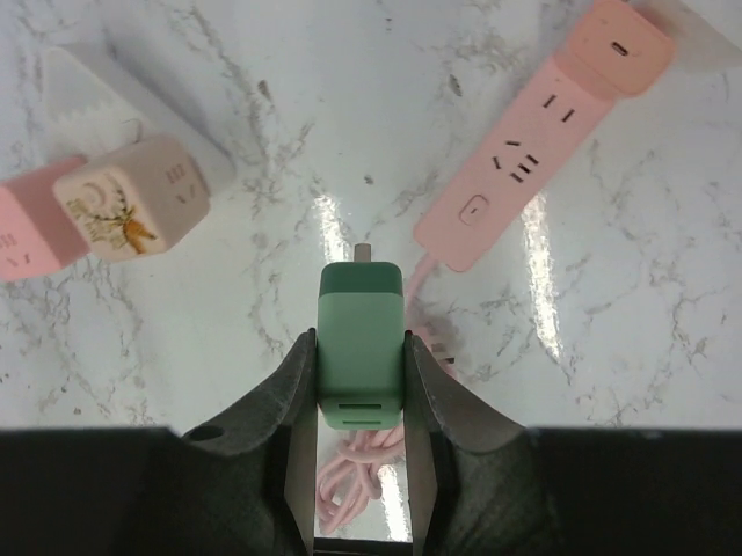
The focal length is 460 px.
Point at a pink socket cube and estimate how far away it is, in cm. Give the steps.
Position in the image: (39, 242)
Edges: (40, 168), (45, 273)
Apparent size = √((45 − 40)² + (273 − 168)²) = 105 px
True size ≈ 6.6 cm
Distance = focal length × true size ÷ apparent size = 460 × 6.6 ÷ 105 = 28.9 cm
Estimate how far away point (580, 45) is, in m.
0.198
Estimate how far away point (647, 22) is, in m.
0.191
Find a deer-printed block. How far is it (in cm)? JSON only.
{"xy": [140, 196], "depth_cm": 24.8}
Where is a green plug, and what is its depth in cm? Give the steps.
Position in the image: (362, 300)
Edges: (317, 337), (404, 337)
Apparent size = 404 − 317 = 87 px
True size ≈ 2.6 cm
Distance = focal length × true size ÷ apparent size = 460 × 2.6 ÷ 87 = 13.7 cm
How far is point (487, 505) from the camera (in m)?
0.050
